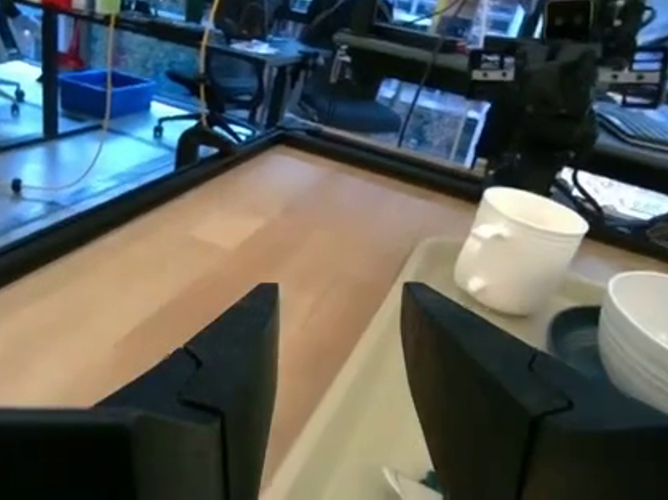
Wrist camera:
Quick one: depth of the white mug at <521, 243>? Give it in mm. 413 mm
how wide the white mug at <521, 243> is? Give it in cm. 8 cm
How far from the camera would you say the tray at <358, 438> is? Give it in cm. 30 cm
